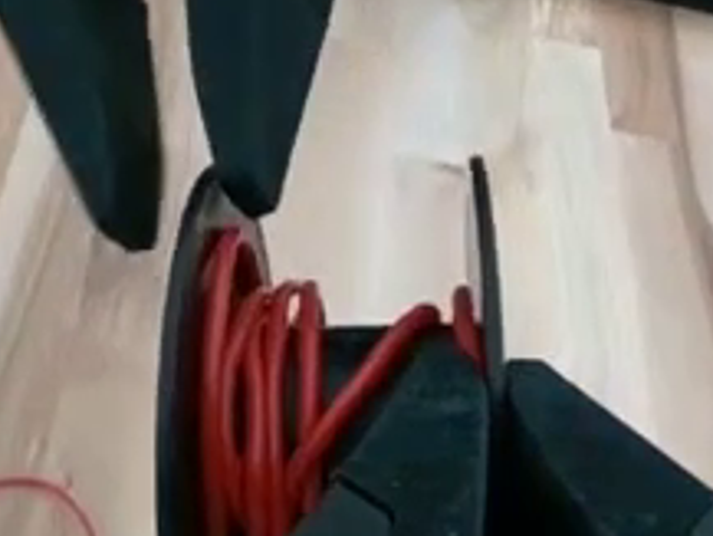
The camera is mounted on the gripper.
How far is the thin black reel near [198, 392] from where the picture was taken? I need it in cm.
11.2 cm
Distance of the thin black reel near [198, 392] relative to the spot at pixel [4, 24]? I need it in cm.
5.3 cm
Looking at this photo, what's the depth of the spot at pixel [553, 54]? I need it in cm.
62.4 cm
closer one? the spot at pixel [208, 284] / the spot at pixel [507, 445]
the spot at pixel [507, 445]
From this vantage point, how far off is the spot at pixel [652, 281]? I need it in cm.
54.4 cm
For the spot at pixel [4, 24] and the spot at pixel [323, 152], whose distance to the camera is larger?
the spot at pixel [323, 152]
